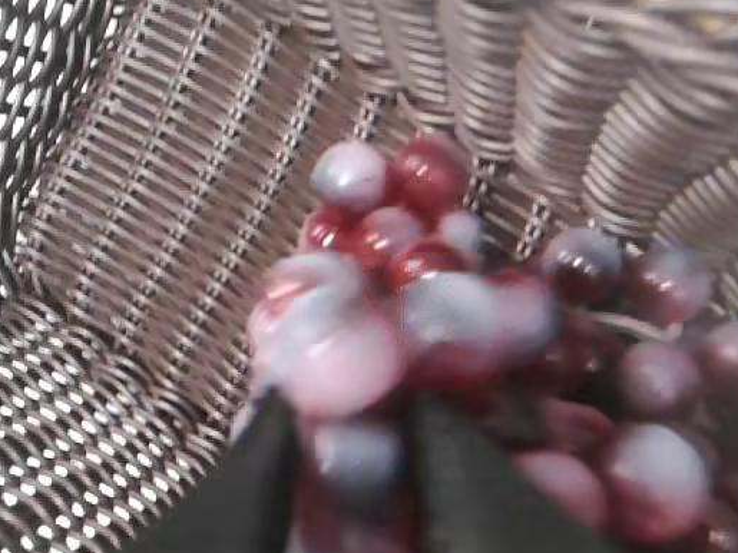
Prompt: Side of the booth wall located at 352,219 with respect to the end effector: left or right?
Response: I don't see any booth wall in this image.

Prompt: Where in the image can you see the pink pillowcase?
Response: I can't find the pink pillowcase in this picture.

